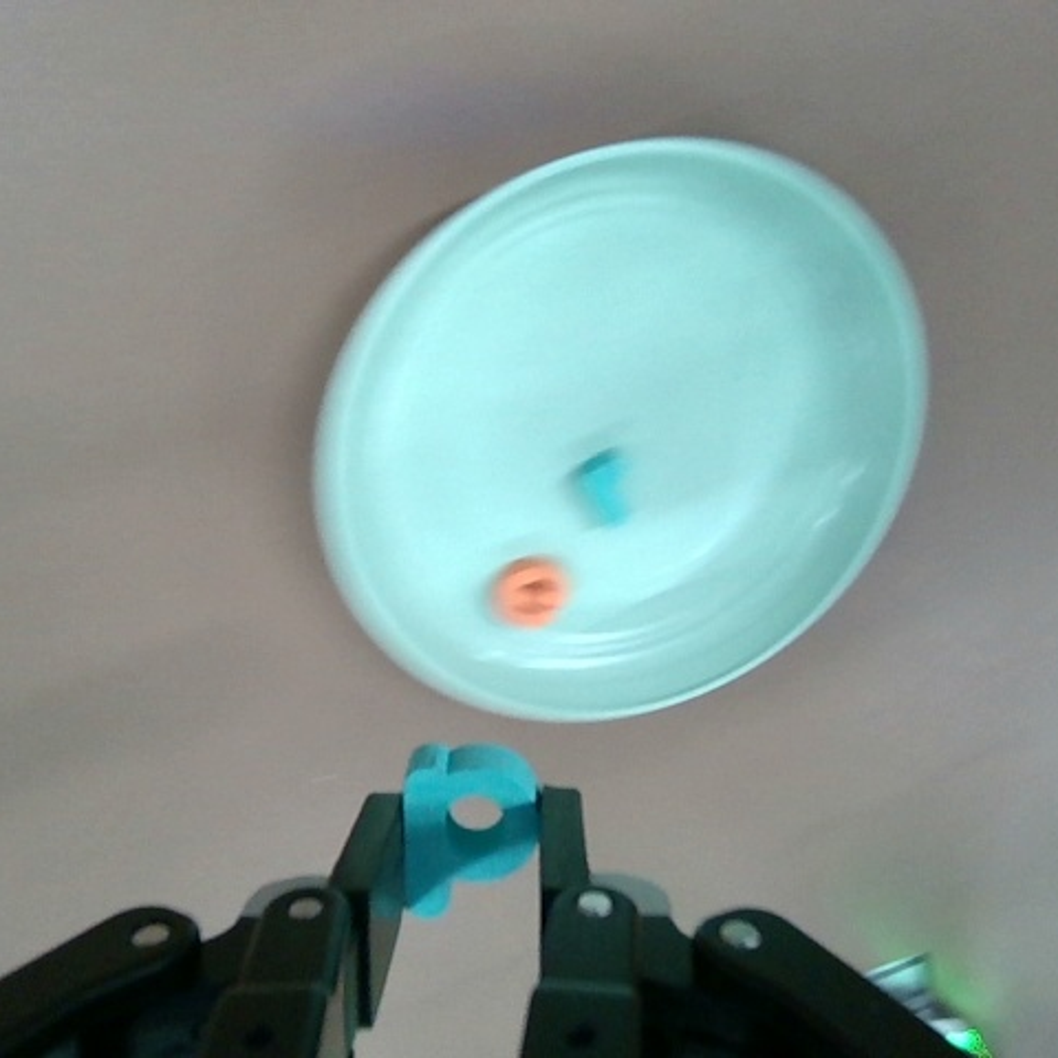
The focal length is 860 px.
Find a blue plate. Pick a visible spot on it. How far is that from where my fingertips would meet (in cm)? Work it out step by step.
Where the fingertips would meet: at (476, 843), depth ≈ 16.4 cm
Blue plate: at (642, 375), depth ≈ 28.1 cm
Forward = object depth − fingertip depth = 28.1 − 16.4 = 11.7 cm
Right of the fingertips ≈ 4.7 cm
Down from the fingertips ≈ -11.1 cm
Straight-line distance = √(forward² + right² + down²) = √(11.7² + 4.7² + (-11.1)²) = 16.8 cm
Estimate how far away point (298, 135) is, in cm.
22.8
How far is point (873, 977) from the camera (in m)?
0.497
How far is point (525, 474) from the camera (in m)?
0.288
